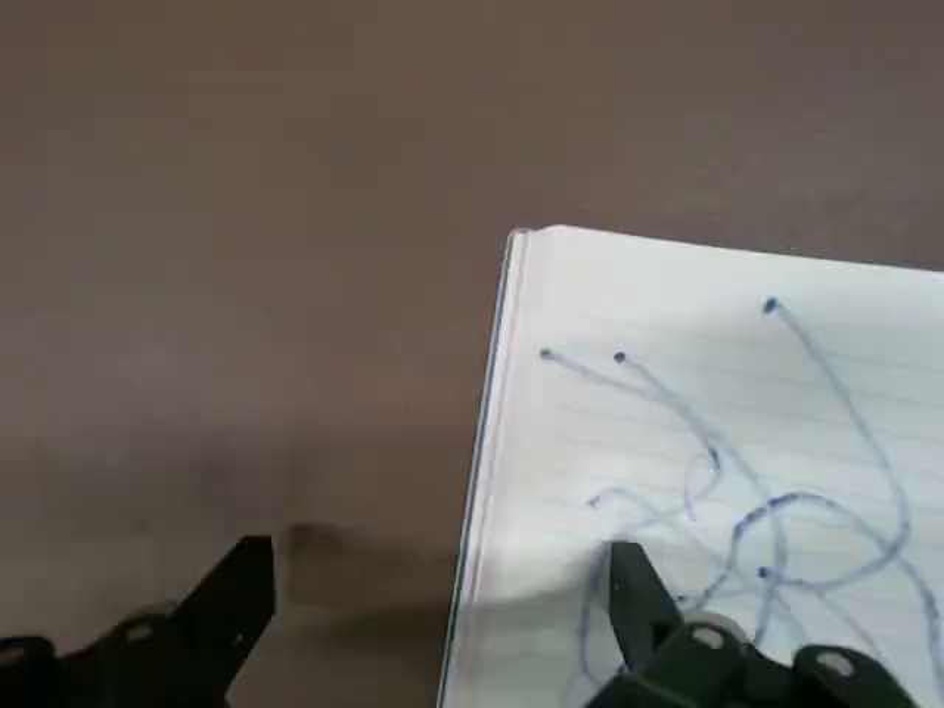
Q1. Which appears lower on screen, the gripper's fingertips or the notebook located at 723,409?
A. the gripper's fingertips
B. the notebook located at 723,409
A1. A

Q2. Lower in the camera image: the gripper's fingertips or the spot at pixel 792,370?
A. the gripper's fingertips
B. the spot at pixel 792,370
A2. A

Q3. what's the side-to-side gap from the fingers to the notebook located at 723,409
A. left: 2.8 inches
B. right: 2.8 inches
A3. B

